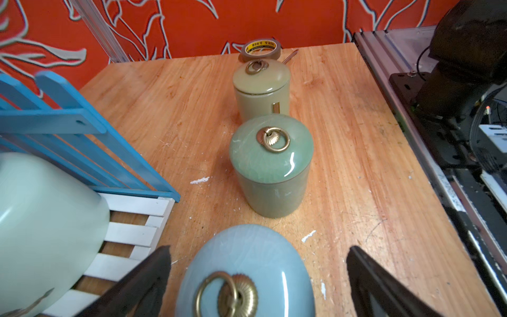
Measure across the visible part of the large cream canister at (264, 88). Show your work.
True span ≈ 7.1 cm
Edge pixels: (235, 93), (289, 85)
Apparent span = √((289 − 235)² + (93 − 85)²) = 55 px
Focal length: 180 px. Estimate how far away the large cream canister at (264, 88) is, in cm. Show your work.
Depth = focal length × true span ÷ apparent span = 180 × 7.1 ÷ 55 = 23.2 cm
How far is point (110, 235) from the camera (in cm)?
20.3
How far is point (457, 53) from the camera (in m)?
0.197
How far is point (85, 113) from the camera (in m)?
0.127
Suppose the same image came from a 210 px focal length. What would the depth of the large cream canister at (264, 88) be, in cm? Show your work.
Depth = focal length × true span ÷ apparent span = 210 × 7.1 ÷ 55 = 27.1 cm
